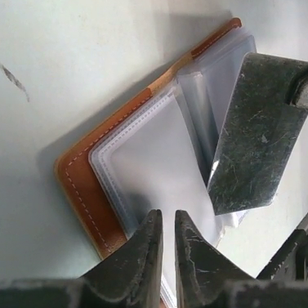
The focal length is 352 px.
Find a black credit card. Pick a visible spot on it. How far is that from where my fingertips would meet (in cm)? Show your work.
Where the fingertips would meet: at (167, 219), depth ≈ 14.9 cm
Black credit card: at (251, 135), depth ≈ 17.7 cm
Ahead = object depth - fingertip depth = 17.7 - 14.9 = 2.8 cm
Right of the fingertips ≈ 4.2 cm
Down from the fingertips ≈ -3.9 cm
Straight-line distance = √(ahead² + right² + down²) = √(2.8² + 4.2² + (-3.9)²) = 6.4 cm
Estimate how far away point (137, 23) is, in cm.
14.9
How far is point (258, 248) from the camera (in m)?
0.285
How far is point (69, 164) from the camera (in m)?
0.121
